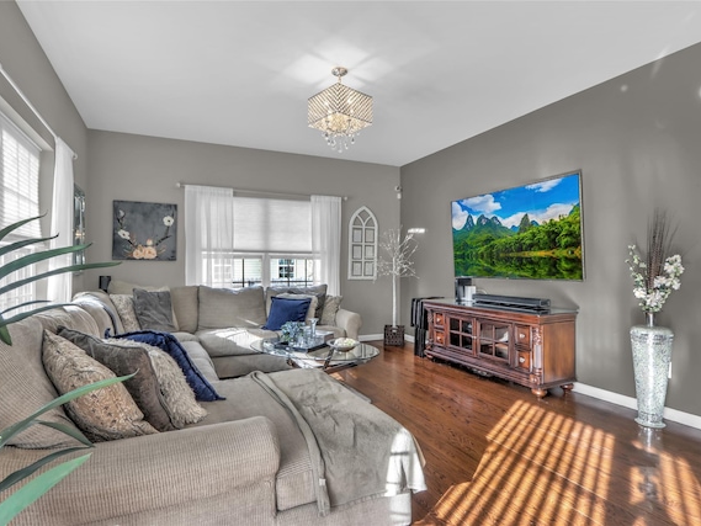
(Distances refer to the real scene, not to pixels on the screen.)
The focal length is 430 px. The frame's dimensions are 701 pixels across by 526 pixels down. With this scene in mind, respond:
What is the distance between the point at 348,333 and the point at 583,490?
2.92 metres

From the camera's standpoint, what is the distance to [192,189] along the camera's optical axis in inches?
212

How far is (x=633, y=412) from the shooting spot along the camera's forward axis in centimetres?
328

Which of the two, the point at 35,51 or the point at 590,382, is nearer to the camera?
the point at 35,51

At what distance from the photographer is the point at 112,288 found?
16.0 feet

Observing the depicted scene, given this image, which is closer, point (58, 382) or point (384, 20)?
point (58, 382)

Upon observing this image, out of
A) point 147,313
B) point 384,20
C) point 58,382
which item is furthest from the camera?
point 147,313

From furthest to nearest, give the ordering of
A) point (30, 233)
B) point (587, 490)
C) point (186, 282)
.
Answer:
1. point (186, 282)
2. point (30, 233)
3. point (587, 490)

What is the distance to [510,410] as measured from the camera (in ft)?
11.0

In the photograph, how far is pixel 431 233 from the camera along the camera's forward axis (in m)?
5.96

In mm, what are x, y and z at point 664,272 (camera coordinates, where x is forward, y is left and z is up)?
(3046, -2299, -72)

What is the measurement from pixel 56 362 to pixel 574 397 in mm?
3786

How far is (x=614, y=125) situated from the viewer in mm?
3539

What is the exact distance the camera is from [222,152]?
560 cm

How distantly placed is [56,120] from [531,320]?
14.2ft

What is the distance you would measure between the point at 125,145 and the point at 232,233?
5.15 feet

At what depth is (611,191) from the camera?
356 cm

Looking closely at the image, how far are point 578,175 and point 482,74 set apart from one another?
1292 millimetres

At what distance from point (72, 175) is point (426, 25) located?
3.11 meters

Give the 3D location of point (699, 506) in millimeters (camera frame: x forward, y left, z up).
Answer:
(1990, -1672, -1169)

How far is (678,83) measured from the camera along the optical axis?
308 centimetres

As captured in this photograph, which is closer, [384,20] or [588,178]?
[384,20]

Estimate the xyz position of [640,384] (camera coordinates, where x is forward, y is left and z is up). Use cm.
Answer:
(303, -210, -89)
